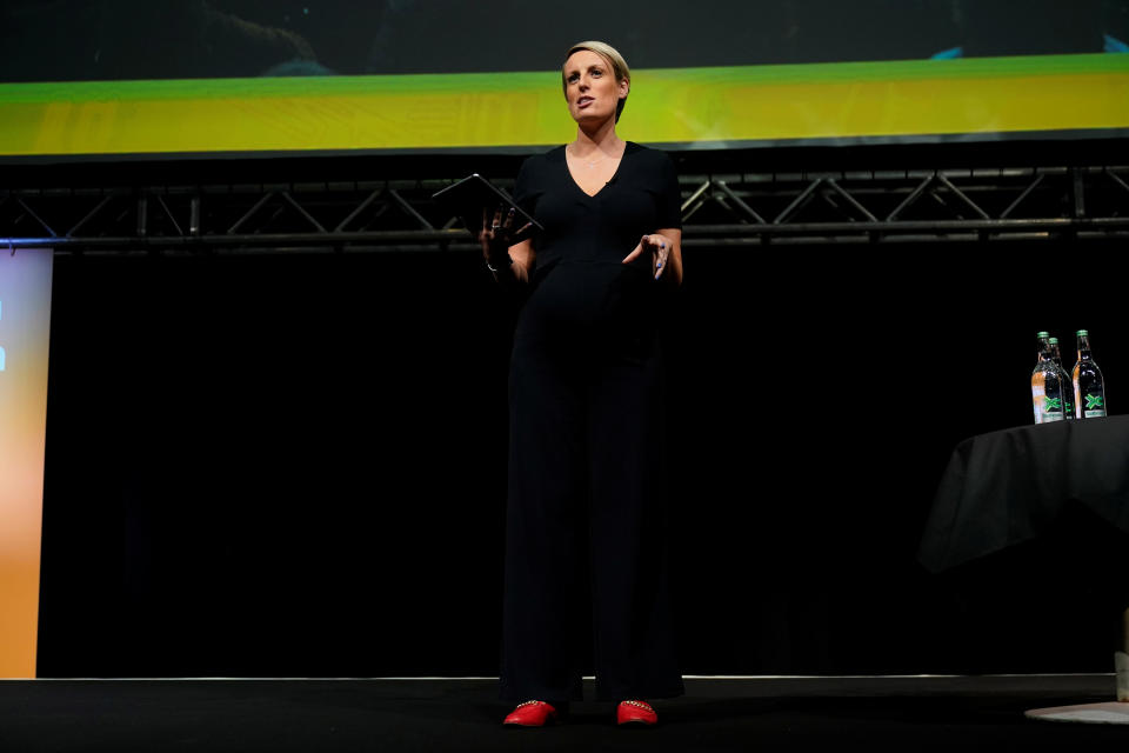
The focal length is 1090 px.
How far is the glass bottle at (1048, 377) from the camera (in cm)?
289.5
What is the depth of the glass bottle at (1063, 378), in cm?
306.7
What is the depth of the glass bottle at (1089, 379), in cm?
288.1
